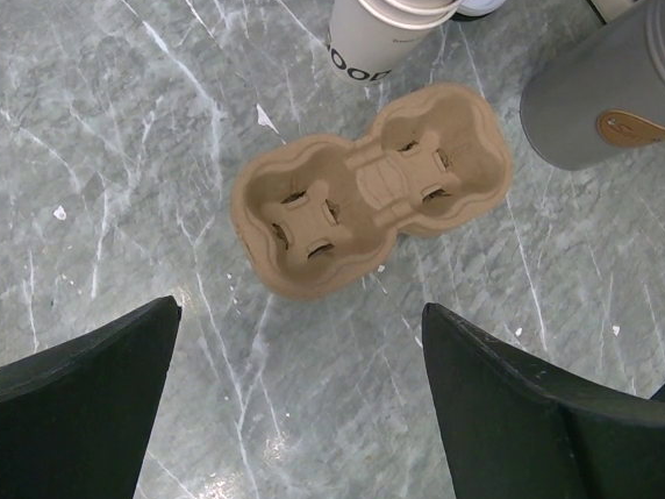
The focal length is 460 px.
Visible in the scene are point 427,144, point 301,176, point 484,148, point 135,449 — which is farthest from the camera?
point 427,144

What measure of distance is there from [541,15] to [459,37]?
0.329 feet

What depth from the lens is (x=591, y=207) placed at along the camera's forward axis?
0.456 m

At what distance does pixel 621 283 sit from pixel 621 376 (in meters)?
0.090

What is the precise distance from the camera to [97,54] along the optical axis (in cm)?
35.9

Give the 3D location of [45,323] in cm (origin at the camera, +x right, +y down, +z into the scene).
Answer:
(-21.2, 5.5, 32.5)

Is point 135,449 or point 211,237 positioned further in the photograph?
point 211,237

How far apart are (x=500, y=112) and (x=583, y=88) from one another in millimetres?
80

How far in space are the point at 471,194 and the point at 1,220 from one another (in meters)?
0.352

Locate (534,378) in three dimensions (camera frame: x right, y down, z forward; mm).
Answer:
(38, 24, 86)

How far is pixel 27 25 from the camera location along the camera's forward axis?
349 millimetres

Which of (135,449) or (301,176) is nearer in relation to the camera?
(135,449)

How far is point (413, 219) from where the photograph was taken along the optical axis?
1.087 feet

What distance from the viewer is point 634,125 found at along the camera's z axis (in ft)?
1.177

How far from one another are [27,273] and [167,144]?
144mm

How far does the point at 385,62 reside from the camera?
0.367 m

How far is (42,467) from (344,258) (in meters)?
0.250

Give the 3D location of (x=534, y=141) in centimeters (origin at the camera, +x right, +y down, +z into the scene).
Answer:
(19.3, -10.3, 44.3)

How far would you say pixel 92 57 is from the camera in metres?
0.358

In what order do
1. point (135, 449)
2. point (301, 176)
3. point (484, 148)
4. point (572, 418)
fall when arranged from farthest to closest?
point (484, 148) > point (301, 176) > point (135, 449) > point (572, 418)

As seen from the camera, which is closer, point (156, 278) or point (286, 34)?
point (156, 278)

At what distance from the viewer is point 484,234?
1.388 ft

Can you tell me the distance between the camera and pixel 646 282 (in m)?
0.461
